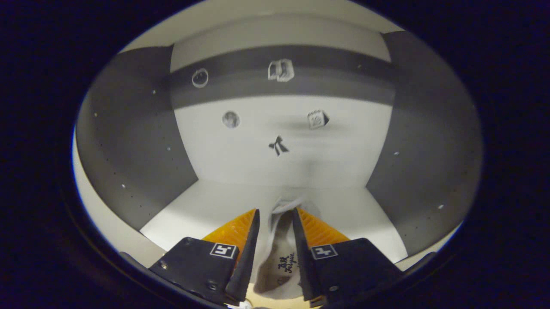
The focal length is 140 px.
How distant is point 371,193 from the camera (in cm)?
27.7

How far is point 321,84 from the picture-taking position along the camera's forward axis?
19.3 cm

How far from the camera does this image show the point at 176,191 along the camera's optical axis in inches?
10.73

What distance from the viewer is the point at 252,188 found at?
0.337 m

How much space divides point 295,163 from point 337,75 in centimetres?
21.9

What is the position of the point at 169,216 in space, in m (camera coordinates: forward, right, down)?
(0.208, -0.236, 0.146)

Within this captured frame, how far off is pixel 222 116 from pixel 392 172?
0.370 meters

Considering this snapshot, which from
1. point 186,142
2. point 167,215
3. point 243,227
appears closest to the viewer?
point 243,227

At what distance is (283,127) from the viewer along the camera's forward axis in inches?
9.86

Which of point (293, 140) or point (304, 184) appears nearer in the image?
point (293, 140)

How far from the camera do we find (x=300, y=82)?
0.647 ft

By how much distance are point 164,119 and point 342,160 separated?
412 mm

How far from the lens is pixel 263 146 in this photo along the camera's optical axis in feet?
0.918

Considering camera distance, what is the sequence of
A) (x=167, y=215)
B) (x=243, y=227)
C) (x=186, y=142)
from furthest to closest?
1. (x=186, y=142)
2. (x=167, y=215)
3. (x=243, y=227)

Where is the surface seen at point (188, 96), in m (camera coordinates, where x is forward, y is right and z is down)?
(0.227, -0.191, -0.153)

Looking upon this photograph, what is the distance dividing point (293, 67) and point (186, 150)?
33.5 cm

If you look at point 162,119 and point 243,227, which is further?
point 162,119

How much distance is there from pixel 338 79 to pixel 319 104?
6.5 centimetres

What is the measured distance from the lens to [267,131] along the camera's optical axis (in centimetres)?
25.9

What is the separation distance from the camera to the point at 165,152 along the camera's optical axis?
23.9 cm

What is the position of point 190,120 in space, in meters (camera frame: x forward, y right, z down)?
(0.262, -0.199, -0.097)

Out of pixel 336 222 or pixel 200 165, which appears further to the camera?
pixel 200 165

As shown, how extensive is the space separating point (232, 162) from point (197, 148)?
0.103 metres
